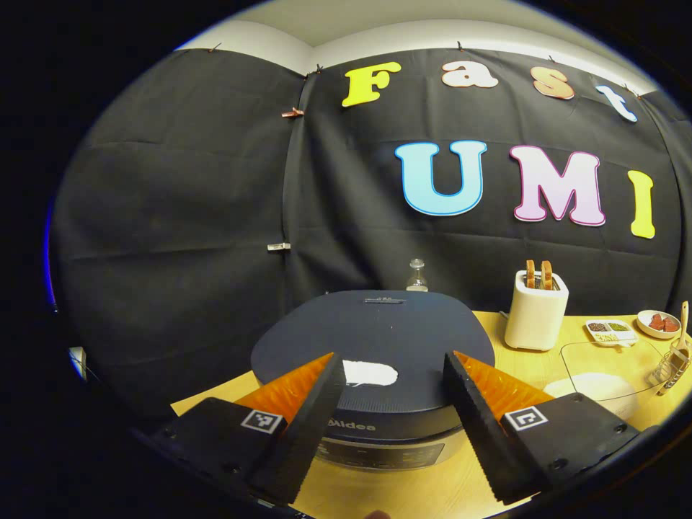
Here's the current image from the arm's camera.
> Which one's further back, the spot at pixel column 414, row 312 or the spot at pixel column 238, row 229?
spot at pixel column 238, row 229
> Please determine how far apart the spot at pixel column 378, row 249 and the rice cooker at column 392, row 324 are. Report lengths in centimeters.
65.8
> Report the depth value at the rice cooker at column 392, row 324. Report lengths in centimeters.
23.0
